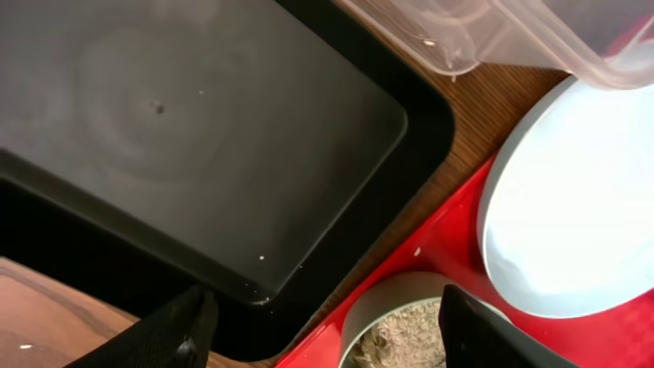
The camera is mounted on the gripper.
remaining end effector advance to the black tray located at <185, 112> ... 0.11 metres
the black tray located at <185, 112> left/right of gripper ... Left
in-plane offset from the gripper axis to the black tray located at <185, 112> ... 0.08 metres to the left / 0.03 metres up
